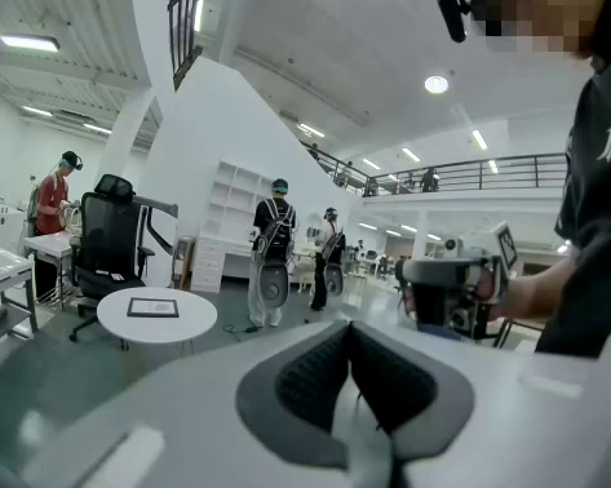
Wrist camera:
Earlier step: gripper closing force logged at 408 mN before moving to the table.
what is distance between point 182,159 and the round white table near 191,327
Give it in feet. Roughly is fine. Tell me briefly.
The distance from point 182,159 to the round white table near 191,327 is 9 feet.

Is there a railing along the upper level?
Yes, there is.

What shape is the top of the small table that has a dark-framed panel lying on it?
Round

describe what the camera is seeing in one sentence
A bright two-level indoor workspace where several people with headgear and backpack-style rigs stand among desks, chairs and shelves, with dark gripper jaws in the foreground.

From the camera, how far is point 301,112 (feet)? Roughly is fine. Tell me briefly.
The range from the camera to point 301,112 is 20 feet.

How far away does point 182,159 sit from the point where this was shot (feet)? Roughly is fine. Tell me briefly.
Point 182,159 sits 9 feet from the camera.

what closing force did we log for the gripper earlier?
The logged gripper closing force was 408 mN.

